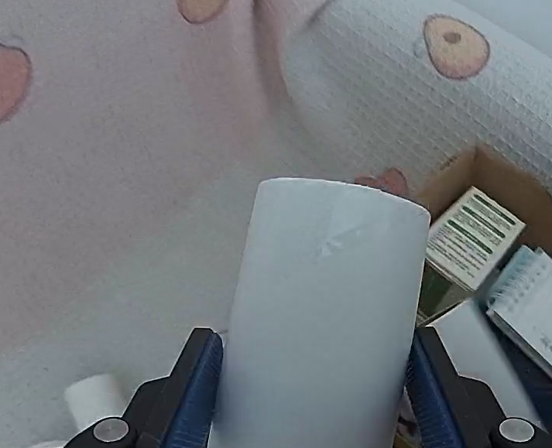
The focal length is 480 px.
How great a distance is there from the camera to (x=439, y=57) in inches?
12.42

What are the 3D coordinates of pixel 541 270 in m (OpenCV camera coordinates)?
(0.172, 0.031, 0.275)

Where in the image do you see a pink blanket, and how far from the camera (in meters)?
(36, 29), 0.316 meters

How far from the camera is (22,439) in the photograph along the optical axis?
31.1 cm

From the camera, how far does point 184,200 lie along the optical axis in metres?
0.45

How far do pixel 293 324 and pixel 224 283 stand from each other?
0.33 metres

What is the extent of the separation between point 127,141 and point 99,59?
76mm

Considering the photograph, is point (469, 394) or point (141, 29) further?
point (141, 29)

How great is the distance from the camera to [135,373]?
1.198 feet

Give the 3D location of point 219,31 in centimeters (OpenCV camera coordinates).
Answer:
(-5.6, -18.1, 42.2)

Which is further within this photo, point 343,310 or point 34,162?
point 34,162

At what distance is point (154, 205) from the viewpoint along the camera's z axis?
0.43 meters

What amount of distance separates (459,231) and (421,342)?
0.19 meters

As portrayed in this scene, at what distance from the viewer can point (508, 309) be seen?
0.25 m

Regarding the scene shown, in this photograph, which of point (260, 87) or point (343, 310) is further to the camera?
point (260, 87)

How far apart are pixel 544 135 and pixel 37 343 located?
42.4 centimetres

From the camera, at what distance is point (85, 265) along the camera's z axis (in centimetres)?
39.4

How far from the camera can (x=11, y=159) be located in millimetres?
336
